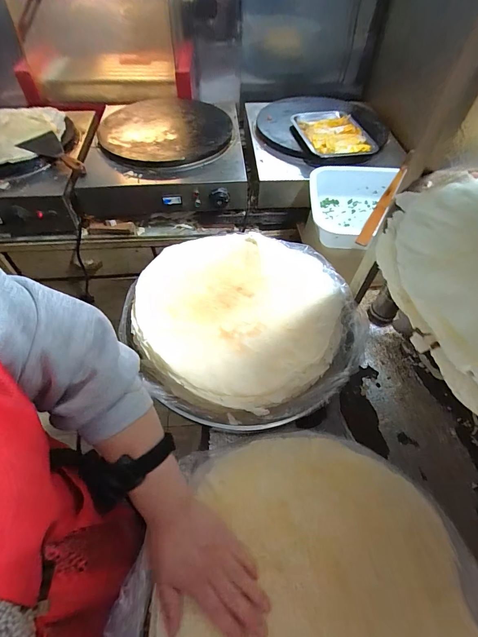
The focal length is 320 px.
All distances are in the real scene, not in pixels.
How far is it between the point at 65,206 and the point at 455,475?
101.2 centimetres

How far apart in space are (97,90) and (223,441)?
1.30 meters

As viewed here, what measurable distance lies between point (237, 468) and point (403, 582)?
0.23 meters

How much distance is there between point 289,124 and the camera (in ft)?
2.96

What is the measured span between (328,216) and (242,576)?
2.424 feet

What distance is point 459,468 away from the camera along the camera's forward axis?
515 millimetres

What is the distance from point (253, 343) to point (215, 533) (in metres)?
0.27

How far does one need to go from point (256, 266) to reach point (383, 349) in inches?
11.91

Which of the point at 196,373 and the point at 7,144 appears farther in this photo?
the point at 7,144

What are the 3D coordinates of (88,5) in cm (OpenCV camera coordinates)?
(-48.2, -100.3, 102.6)

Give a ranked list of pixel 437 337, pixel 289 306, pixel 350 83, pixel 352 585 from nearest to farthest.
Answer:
pixel 437 337, pixel 352 585, pixel 289 306, pixel 350 83

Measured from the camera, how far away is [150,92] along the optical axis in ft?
3.43

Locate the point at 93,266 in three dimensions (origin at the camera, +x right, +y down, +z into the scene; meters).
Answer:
(-0.440, -0.157, 0.965)

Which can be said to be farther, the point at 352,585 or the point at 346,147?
the point at 346,147

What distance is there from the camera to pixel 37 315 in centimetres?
27.6

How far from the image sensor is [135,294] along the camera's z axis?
54.7cm

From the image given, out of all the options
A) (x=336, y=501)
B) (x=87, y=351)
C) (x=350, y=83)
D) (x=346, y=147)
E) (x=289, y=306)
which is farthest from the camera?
(x=350, y=83)

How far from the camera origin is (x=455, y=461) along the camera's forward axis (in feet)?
1.71

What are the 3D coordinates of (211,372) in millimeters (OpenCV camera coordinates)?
(-41, 83, 489)

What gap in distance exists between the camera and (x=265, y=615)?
0.36 m

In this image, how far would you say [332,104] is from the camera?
41.60 inches

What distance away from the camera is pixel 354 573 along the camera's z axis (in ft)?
1.22

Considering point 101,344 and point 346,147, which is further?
point 346,147
